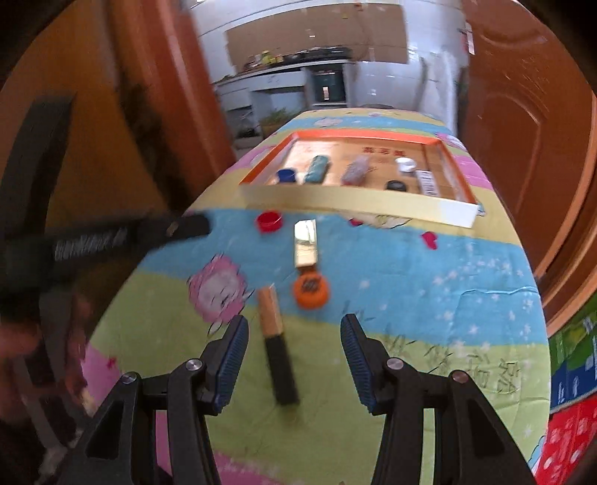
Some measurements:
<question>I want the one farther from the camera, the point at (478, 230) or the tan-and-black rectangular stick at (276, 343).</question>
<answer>Probably the point at (478, 230).</answer>
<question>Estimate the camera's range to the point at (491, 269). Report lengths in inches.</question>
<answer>About 6.7in.</answer>
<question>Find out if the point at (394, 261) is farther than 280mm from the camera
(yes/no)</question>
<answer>no</answer>
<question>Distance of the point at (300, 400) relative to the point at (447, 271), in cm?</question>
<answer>It comes to 17.1cm.</answer>
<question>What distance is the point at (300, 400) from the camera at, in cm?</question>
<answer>13.7cm or so.</answer>
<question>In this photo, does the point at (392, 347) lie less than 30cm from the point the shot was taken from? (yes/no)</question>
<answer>yes</answer>
